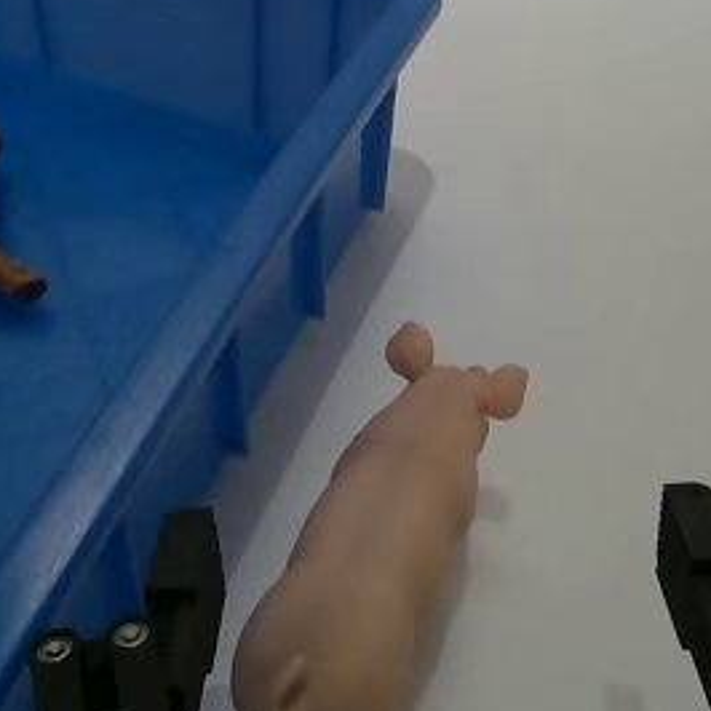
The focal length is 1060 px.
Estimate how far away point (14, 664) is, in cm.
14.5
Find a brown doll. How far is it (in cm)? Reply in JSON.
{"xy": [327, 656], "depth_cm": 17.0}
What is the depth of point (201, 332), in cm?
18.8
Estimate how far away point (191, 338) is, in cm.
18.7
